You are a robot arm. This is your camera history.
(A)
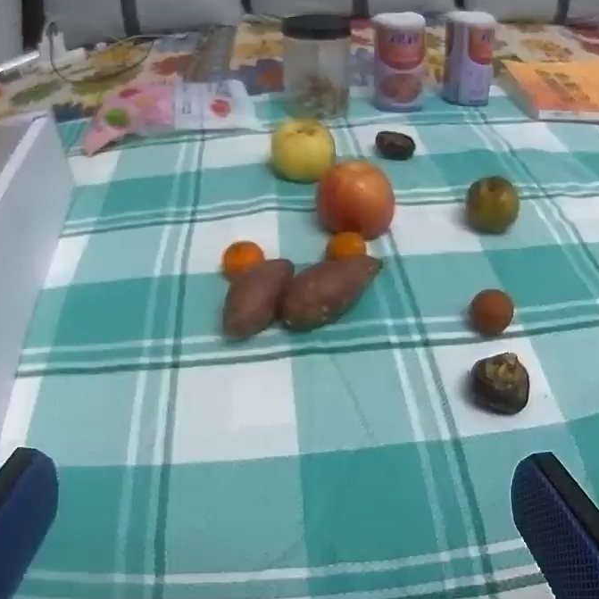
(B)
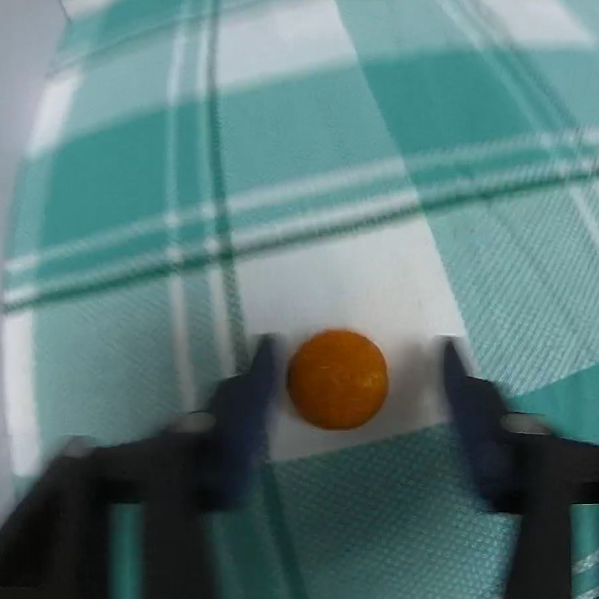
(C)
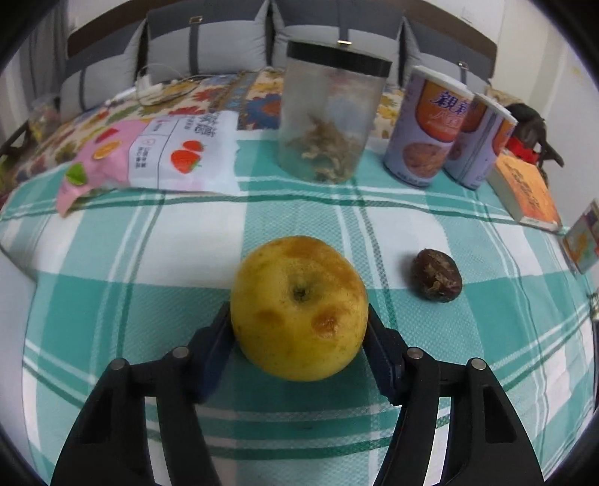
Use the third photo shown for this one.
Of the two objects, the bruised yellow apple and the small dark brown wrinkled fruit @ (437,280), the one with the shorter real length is the small dark brown wrinkled fruit.
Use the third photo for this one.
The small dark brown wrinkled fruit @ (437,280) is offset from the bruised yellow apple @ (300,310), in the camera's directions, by 9 cm right, 0 cm up and 4 cm forward.
